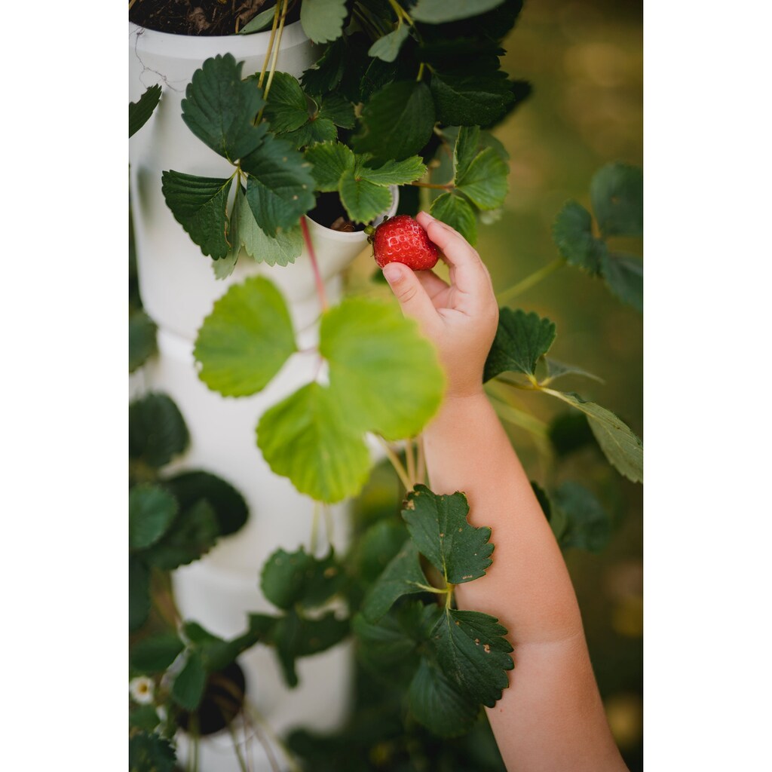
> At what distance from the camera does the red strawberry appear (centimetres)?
45.7 cm
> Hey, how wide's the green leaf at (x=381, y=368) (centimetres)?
5.8 cm
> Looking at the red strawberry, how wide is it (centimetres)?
2.6 cm
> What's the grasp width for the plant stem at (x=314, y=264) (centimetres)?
0.3 cm
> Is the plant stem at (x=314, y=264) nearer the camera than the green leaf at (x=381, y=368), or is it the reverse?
the green leaf
